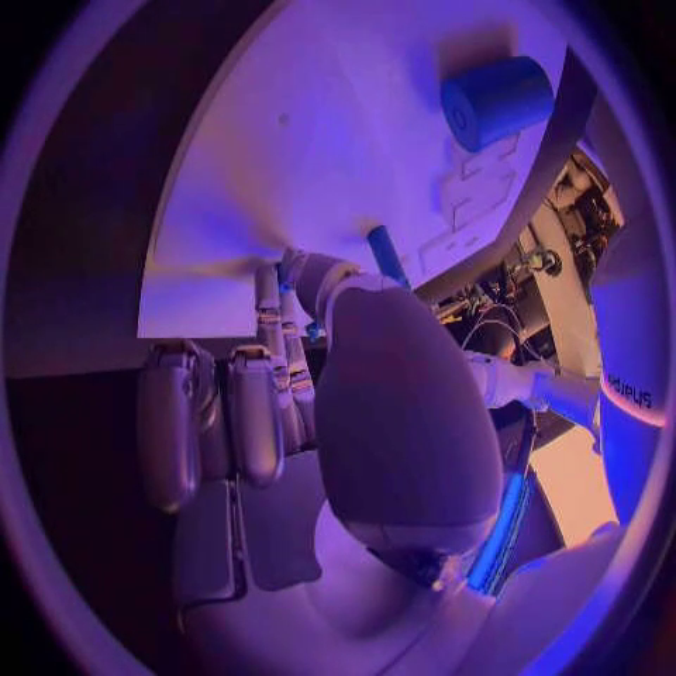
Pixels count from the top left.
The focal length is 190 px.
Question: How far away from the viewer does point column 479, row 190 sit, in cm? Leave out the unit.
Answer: 11.0

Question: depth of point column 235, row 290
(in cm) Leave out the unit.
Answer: 14.4

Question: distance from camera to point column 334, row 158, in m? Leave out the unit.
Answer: 0.082

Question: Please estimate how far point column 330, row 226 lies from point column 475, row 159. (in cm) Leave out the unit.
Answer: 11.2

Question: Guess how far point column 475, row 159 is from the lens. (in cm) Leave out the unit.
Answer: 8.7

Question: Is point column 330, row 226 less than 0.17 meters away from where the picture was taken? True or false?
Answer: True.

